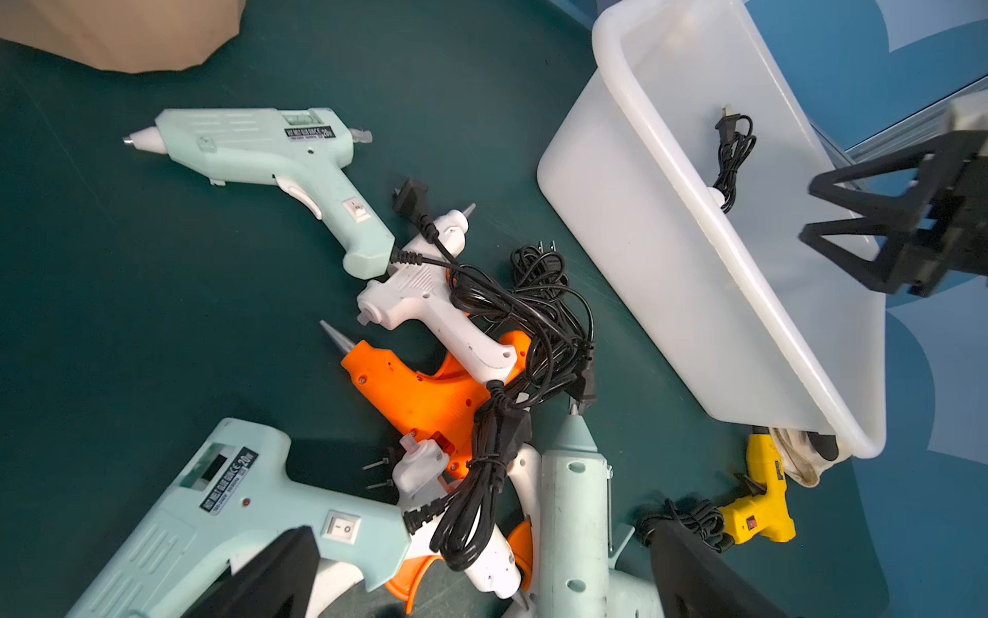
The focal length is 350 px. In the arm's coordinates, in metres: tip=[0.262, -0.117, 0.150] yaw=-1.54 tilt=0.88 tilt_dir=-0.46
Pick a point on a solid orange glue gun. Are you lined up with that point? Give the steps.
Solid orange glue gun: pixel (430, 406)
Where the gripper would land if it went straight down: (380, 483)
Error right in the picture ≈ 0.021 m
Error up in the picture ≈ 0.040 m
Picture right, in the arm's axes = (cos(yaw), sin(yaw)) = (cos(-1.54), sin(-1.54)) = (0.031, -1.000)
Picture up, in the arm's axes = (-sin(yaw), cos(yaw)) = (1.000, 0.031)
Move = error right × picture right + error up × picture up = 0.021 × (0.031, -1.000) + 0.040 × (1.000, 0.031) = (0.041, -0.020) m
Goal = tip + move = (0.262, -0.117) + (0.041, -0.020) = (0.303, -0.137) m
Length of the move = √(0.041² + (-0.020)²) = 0.046 m
Lined up (within 0.02 m)? 0.046 ≥ 0.02, so no
